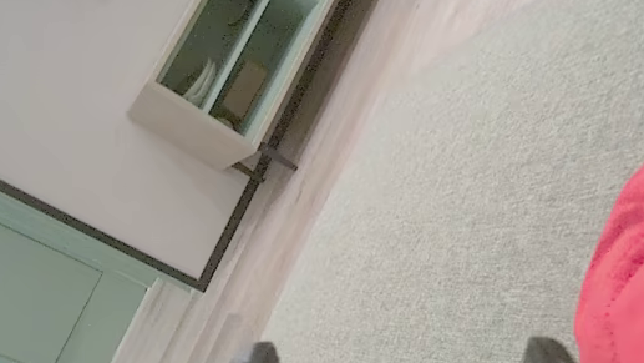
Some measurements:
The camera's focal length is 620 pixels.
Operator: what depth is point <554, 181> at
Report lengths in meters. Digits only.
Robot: 0.27
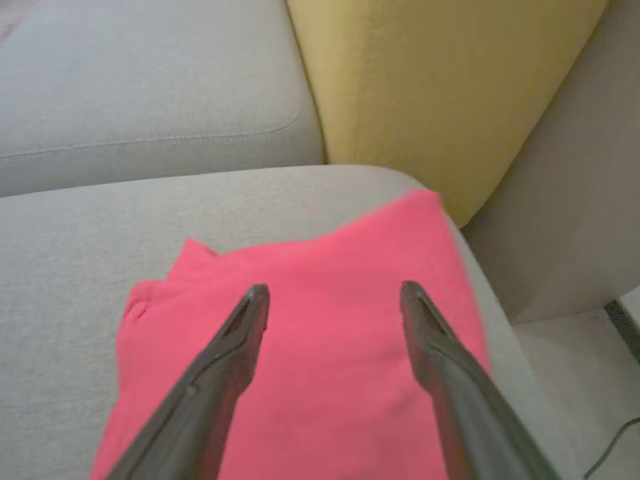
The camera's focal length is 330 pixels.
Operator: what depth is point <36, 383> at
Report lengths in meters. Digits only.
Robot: 0.21
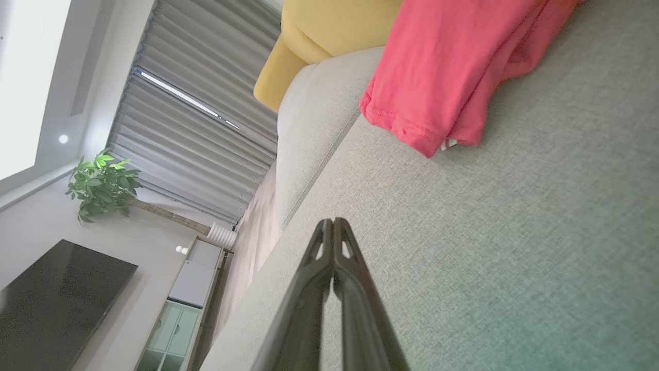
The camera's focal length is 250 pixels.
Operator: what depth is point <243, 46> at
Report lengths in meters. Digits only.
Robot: 3.09
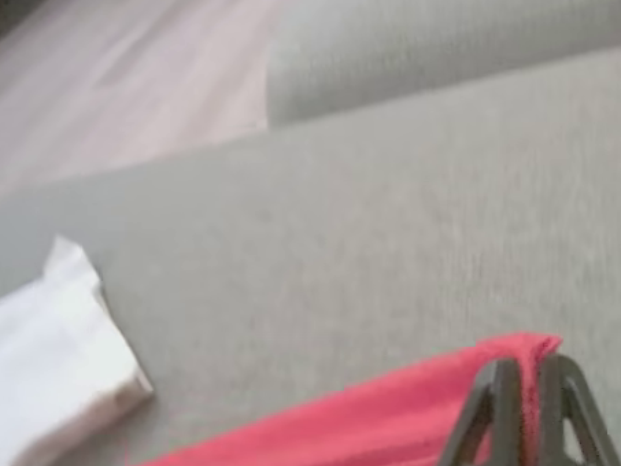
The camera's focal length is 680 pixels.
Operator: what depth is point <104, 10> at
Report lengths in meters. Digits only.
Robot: 2.44
